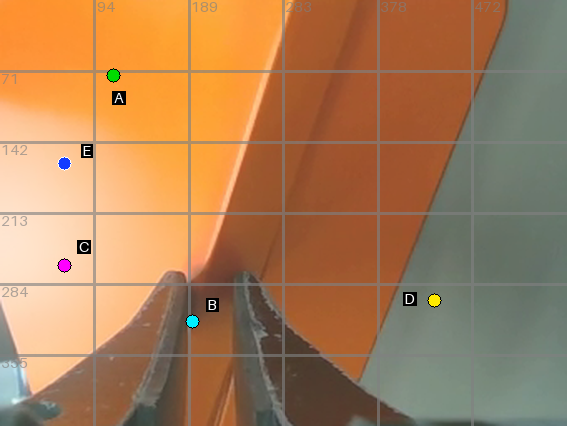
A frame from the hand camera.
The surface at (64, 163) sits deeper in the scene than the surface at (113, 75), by 3 cm.
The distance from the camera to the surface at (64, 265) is 22 cm.
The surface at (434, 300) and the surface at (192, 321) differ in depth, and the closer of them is the surface at (192, 321).
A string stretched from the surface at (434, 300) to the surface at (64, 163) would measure 13 cm.
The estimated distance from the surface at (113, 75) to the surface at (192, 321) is 8 cm.
